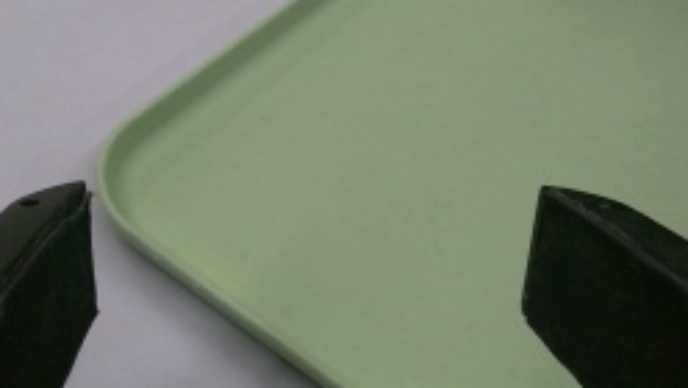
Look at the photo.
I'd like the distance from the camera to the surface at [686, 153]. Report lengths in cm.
About 26.7 centimetres.
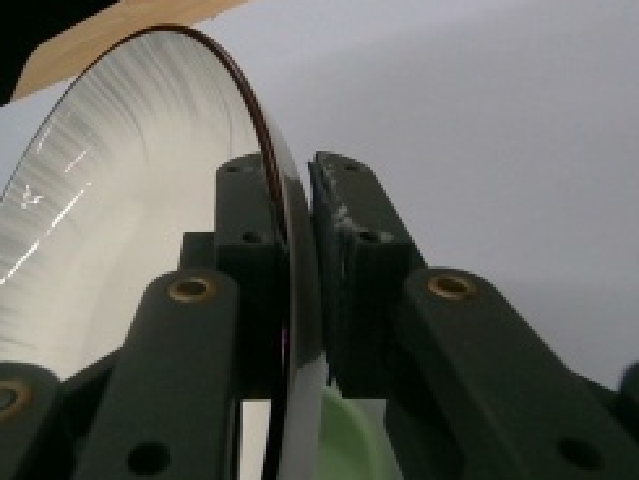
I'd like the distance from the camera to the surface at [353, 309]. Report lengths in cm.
About 8.4 centimetres.
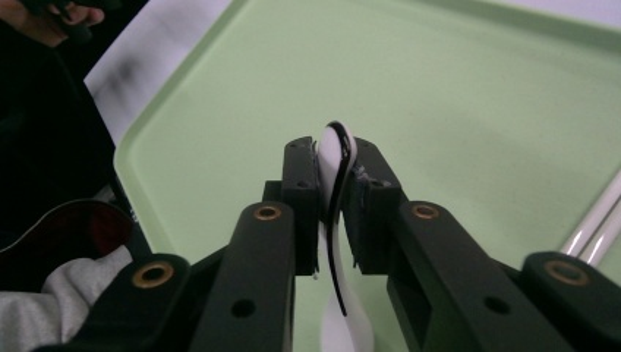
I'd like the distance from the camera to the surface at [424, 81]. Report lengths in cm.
About 19.3 centimetres.
